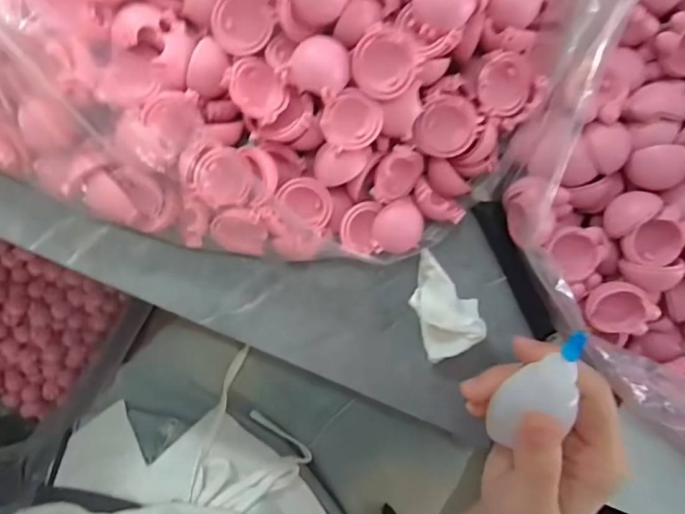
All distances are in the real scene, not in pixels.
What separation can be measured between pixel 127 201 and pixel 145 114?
0.047m

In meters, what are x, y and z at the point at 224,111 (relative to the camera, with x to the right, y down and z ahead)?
(-0.060, -0.074, 0.250)

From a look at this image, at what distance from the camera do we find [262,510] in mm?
383

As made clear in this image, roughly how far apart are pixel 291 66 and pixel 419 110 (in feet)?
0.216

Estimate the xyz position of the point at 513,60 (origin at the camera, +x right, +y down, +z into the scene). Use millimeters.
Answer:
(86, -99, 247)

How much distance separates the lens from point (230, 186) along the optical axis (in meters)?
0.250

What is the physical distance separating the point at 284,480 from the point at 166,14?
34.3 centimetres

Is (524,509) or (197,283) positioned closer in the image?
(524,509)

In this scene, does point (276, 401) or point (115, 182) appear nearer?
point (115, 182)

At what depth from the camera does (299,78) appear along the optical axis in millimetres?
235

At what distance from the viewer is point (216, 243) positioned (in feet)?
0.871

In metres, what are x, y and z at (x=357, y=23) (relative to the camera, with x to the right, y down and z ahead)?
(0.007, -0.110, 0.231)

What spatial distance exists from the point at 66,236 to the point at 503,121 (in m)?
0.243

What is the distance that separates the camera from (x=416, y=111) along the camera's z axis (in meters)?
0.242

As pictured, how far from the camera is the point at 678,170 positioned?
0.808ft

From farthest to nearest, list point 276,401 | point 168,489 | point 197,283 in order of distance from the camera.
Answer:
point 276,401, point 168,489, point 197,283

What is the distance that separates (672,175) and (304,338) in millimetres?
213

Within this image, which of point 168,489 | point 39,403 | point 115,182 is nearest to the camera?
point 115,182

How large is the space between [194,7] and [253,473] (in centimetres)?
33.5

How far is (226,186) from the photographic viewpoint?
0.249 metres

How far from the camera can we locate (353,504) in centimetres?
43.9

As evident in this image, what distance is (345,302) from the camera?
0.287 meters

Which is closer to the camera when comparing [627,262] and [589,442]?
[589,442]
